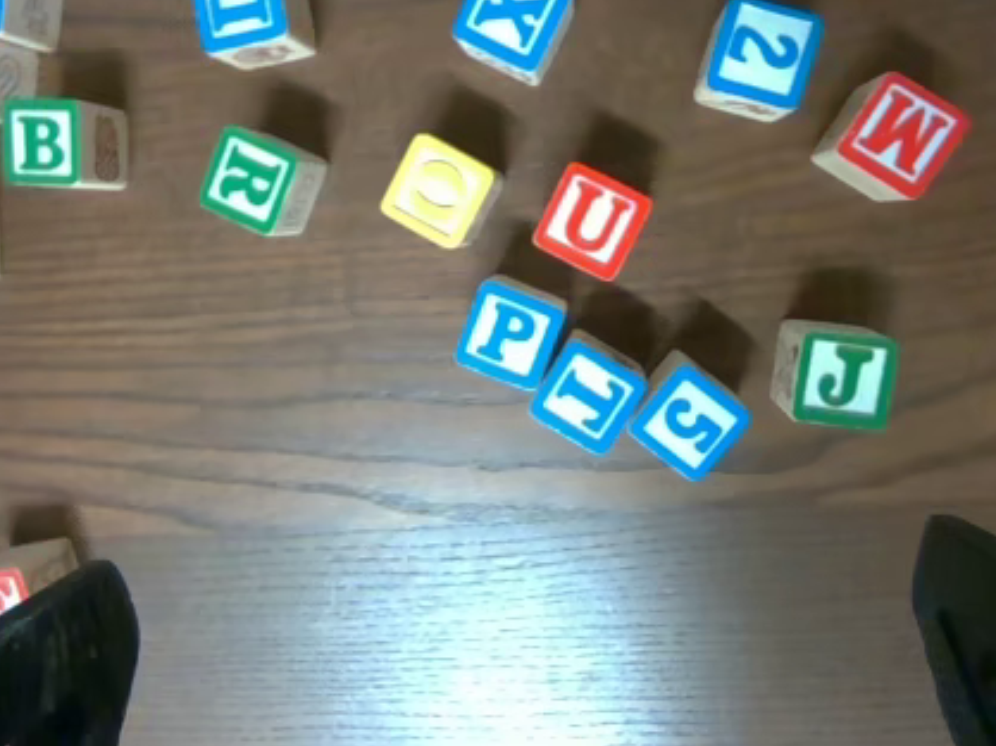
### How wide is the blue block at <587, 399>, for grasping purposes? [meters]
Approximately 0.030 m.

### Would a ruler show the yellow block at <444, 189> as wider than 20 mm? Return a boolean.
true

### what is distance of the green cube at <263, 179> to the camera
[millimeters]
It's 265 mm away.

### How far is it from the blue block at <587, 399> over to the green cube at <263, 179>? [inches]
About 5.3 in, straight-line.

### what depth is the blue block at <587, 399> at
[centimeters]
Somewhere near 26.0 cm.

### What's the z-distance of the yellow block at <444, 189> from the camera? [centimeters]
Approximately 25.8 cm.

